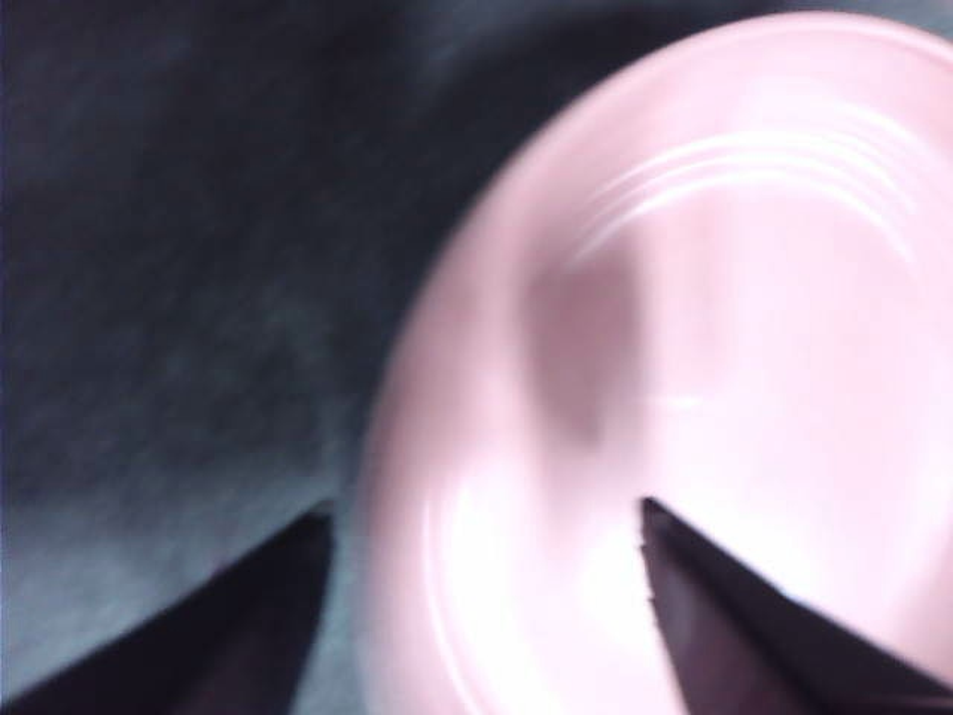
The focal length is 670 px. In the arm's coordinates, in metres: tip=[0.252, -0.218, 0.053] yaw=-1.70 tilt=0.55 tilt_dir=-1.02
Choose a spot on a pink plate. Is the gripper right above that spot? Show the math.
Pink plate: at (690, 306)
Going straight down, the gripper lands at: (433, 487)
Gap right in the picture ≈ 0.070 m
Gap up in the picture ≈ 0.041 m
Picture right, in the arm's axes = (cos(yaw), sin(yaw)) = (cos(-1.70), sin(-1.70)) = (-0.129, -0.992)
Picture up, in the arm's axes = (-sin(yaw), cos(yaw)) = (0.992, -0.129)
Move = gap right · picture right + gap up · picture up = 0.070 · (-0.129, -0.992) + 0.041 · (0.992, -0.129) = (0.032, -0.075) m
Target = tip + move = (0.252, -0.218) + (0.032, -0.075) = (0.284, -0.293) m
Distance to move = √(0.032² + (-0.075)²) = 0.082 m
Lined up (within 0.02 m)? 0.082 ≥ 0.02, so no
